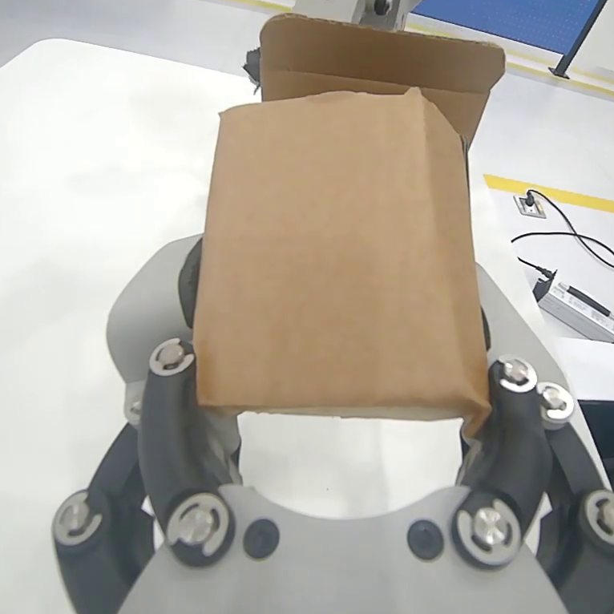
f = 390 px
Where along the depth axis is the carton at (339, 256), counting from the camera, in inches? Approximately 3.6 in.
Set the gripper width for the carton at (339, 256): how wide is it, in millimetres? Approximately 69 mm.
